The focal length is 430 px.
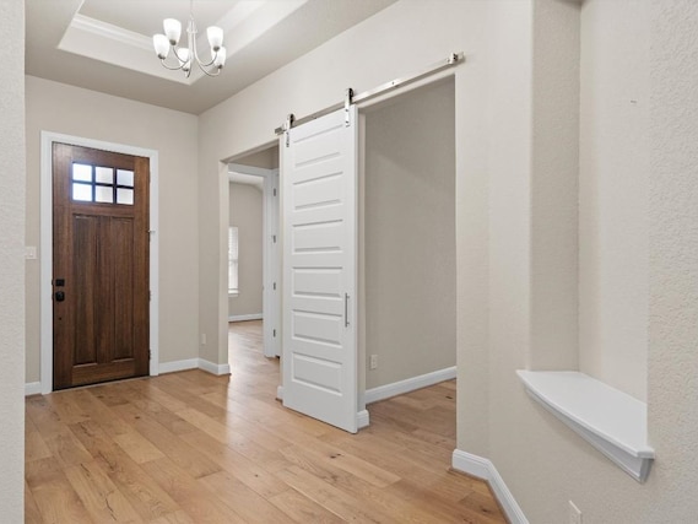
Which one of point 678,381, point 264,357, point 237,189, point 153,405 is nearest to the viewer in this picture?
point 678,381

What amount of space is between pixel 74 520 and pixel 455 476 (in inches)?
77.4

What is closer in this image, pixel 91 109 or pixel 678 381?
pixel 678 381

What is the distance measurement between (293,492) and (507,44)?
8.38ft

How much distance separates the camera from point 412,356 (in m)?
4.12

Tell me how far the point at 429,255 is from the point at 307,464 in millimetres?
2364

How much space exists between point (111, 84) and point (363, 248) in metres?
3.22

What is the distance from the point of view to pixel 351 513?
2090 mm

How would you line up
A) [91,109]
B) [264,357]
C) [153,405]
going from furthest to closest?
[264,357] > [91,109] > [153,405]

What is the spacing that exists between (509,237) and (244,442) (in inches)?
87.6

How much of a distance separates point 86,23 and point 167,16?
75cm

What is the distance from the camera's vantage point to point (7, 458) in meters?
1.21

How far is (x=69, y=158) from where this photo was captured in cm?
433

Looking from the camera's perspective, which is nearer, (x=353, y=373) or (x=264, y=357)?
(x=353, y=373)

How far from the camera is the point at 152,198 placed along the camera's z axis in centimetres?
483

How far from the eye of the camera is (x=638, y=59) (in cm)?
151

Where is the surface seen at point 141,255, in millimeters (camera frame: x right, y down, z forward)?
(-2284, -67, 4746)

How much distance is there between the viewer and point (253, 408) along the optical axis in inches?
145

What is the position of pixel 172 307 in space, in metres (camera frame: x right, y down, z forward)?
(-2.05, 0.53, 4.98)

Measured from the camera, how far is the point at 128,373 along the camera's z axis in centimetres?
466

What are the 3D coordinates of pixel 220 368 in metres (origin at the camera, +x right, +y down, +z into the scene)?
(-1.44, 1.19, 4.79)

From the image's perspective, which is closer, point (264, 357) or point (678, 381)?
point (678, 381)

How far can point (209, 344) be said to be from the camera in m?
4.98
